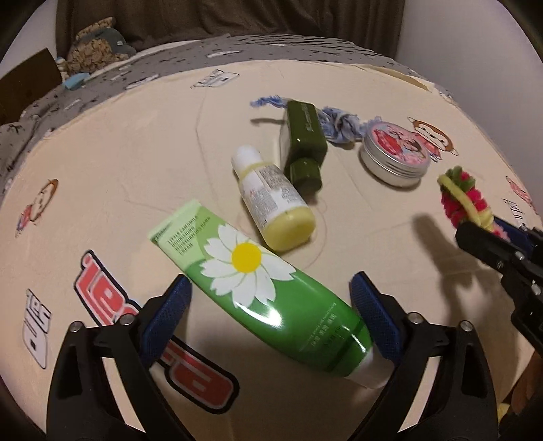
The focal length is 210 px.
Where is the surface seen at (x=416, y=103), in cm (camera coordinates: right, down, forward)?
(27.7, -21.9, 28.2)

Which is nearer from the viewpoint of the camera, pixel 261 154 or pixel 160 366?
pixel 160 366

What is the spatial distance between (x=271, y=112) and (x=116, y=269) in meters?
0.21

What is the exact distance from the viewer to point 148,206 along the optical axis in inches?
5.58

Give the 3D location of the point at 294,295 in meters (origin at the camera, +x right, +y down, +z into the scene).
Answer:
(0.011, 0.038, 0.097)

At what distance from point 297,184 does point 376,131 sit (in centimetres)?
10.0

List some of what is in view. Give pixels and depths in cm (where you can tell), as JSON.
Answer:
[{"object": "small white-and-yellow plastic bottle", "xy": [272, 204], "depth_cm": 11.4}, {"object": "pink cartoon lid", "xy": [395, 154], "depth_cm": 14.2}, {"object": "dark green rectangular bottle", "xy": [304, 142], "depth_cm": 12.7}, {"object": "frayed blue knotted rope", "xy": [339, 122]}, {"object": "cream printed sheet", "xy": [119, 153], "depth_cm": 18.5}]

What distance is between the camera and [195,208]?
0.457 feet

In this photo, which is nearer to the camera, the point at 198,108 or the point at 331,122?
the point at 331,122

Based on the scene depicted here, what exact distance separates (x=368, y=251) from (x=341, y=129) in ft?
0.38

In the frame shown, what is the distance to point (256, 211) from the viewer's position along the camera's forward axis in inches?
4.64

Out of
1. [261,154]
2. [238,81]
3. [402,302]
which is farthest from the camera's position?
[238,81]

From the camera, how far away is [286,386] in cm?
8.1

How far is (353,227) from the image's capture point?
0.440 ft

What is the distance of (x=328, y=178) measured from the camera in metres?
0.16

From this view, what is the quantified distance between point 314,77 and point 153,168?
0.30 meters

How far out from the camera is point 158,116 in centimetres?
22.4

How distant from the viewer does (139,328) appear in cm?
6.2
